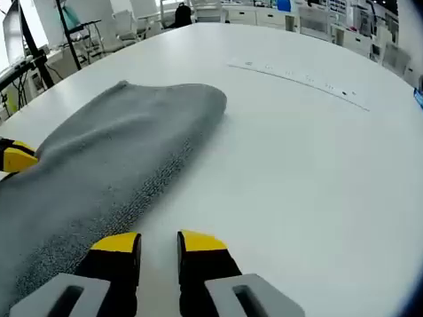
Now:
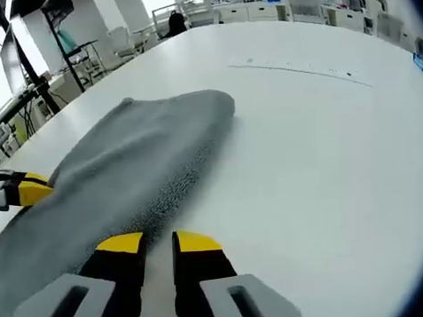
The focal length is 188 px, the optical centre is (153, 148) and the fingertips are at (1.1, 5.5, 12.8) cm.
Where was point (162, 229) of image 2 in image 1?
[146, 210]
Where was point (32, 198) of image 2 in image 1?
[16, 165]
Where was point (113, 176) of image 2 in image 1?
[101, 154]
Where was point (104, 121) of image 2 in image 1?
[97, 100]
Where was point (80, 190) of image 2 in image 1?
[66, 163]
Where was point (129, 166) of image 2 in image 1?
[118, 146]
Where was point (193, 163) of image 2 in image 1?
[180, 152]
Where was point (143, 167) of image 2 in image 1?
[134, 148]
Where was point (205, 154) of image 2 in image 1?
[193, 144]
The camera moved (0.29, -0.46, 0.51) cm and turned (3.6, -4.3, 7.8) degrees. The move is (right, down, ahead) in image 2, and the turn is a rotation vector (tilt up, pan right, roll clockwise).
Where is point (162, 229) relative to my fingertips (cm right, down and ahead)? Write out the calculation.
Same point in image 1: (146, 210)
Lens distortion: small
Without the rotation = (146, 210) rotated by (-3.6, 4.3, -7.8) degrees = (170, 223)
Parallax in x = 170 − 162 = 8 px, too small to triangulate
Depth ≈ 13.7 cm
Right of the camera ≈ 0.7 cm
Down from the camera ≈ 6.4 cm
From the fingertips = (right, down, depth) − fingertips = (0.7, 6.4, 13.7) − (1.1, 5.5, 12.8) = (-0.4, 0.9, 0.9) cm
Between the fingers? maybe
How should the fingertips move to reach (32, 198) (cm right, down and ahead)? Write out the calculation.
Same point in image 1: (16, 165)
Lens distortion: too large to triangulate
Depth ≈ 18.8 cm
Right of the camera ≈ -14.8 cm
Down from the camera ≈ 6.1 cm
From the fingertips = (right, down, depth) − fingertips = (-14.8, 6.1, 18.8) − (1.1, 5.5, 12.8) = (-15.9, 0.6, 6.0) cm
Between the fingers? no
